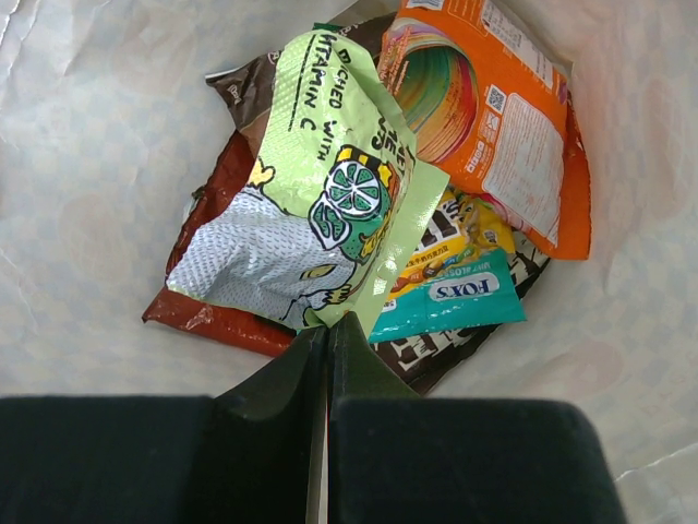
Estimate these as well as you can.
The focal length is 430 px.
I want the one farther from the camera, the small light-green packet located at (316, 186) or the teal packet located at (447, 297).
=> The teal packet.
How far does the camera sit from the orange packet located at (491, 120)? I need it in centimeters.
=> Somewhere near 21.6 cm.
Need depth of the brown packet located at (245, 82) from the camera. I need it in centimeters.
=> The depth is 27.4 cm.
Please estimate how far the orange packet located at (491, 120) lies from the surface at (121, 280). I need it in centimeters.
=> That's roughly 22.4 cm.
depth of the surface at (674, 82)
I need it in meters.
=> The camera is 0.141 m from the surface at (674, 82).
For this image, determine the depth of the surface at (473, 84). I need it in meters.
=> About 0.211 m.
